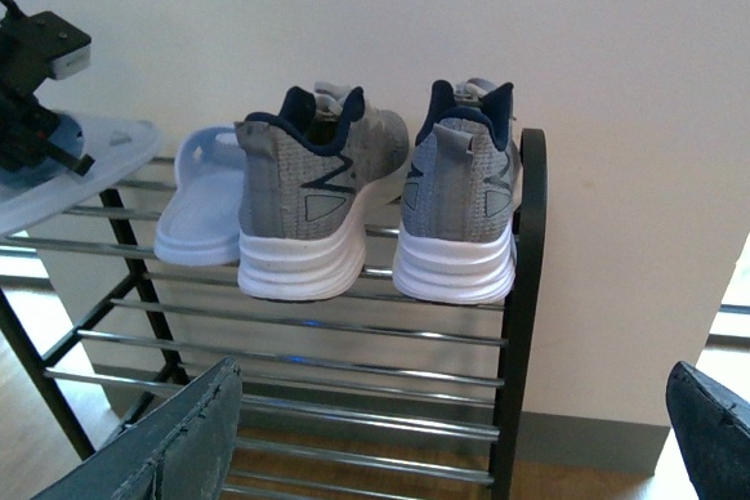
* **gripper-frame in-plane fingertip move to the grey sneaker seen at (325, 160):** Left 2.5 inches, down 1.4 inches.
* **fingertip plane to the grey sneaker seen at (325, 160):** 9.0 inches.
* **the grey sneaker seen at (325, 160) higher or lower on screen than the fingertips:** Higher.
